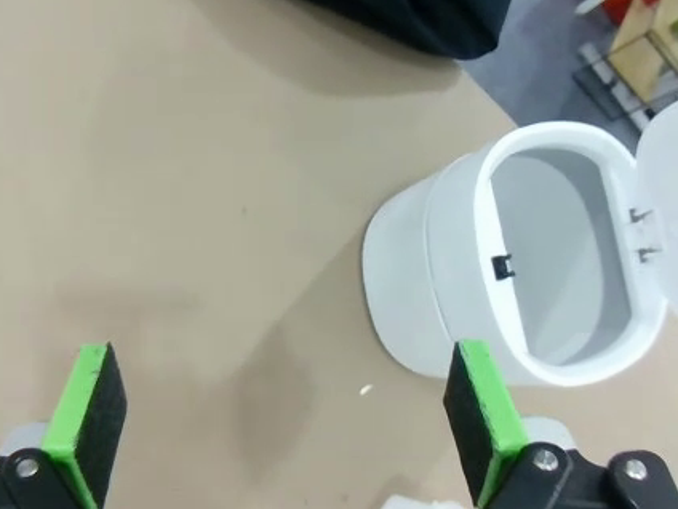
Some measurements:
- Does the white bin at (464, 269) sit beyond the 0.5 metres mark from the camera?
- no
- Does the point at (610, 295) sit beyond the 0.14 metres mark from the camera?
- yes
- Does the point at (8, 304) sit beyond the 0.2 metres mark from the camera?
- yes
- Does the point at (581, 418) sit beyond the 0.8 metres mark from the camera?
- no
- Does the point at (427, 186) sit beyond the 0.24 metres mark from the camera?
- yes
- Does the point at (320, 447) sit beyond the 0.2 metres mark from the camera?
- yes
